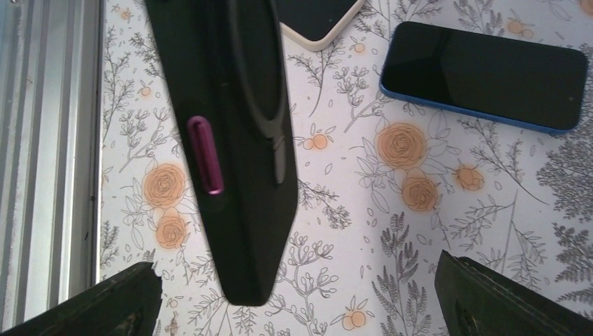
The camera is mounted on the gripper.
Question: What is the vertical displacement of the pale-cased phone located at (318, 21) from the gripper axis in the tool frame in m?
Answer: 0.08 m up

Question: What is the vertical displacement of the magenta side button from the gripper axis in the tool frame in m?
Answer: 0.05 m up

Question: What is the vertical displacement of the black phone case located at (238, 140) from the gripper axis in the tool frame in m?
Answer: 0.05 m up

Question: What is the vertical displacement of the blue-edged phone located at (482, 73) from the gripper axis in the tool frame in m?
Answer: 0.04 m up

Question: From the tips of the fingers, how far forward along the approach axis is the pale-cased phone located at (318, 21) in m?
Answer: 0.23 m

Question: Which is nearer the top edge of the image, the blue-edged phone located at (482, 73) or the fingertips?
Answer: the blue-edged phone located at (482, 73)

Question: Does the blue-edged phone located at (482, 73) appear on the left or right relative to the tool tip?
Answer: right

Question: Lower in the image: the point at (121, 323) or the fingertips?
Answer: the point at (121, 323)

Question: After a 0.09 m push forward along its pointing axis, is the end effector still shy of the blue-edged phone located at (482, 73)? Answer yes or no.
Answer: yes

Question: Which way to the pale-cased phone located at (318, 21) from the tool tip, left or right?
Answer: right

